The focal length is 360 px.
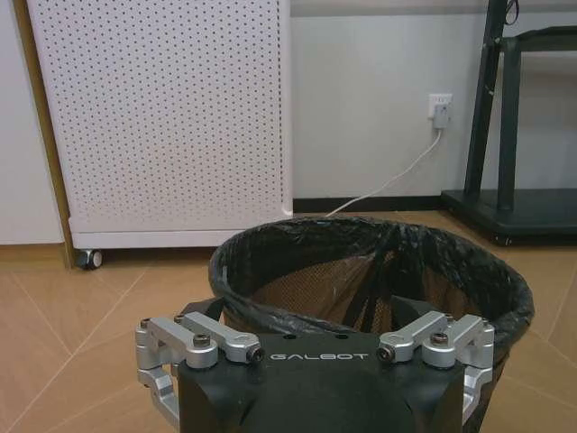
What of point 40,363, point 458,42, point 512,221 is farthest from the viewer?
point 458,42

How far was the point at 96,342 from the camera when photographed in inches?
24.21

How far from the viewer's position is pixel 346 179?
1348 millimetres

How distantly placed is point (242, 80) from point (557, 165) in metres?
1.27

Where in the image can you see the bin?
[378, 261]

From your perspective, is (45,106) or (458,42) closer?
(45,106)

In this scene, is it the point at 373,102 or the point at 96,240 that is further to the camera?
the point at 373,102

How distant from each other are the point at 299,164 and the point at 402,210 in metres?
0.44

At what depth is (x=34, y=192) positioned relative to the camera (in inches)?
32.84

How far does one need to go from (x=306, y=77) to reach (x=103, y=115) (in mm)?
701

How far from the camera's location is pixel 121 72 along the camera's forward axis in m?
0.77

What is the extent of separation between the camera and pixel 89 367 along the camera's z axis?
55.5 centimetres

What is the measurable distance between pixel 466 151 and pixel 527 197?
0.26 m

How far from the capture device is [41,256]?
0.90 metres

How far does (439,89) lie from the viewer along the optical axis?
1256 mm

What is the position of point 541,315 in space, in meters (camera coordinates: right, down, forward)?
(0.483, 0.179, 0.675)

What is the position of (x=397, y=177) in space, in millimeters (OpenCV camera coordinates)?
(409, -171, 1348)

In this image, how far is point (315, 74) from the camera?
4.041 ft

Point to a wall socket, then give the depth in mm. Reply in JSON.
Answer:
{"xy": [439, 110], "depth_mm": 1251}
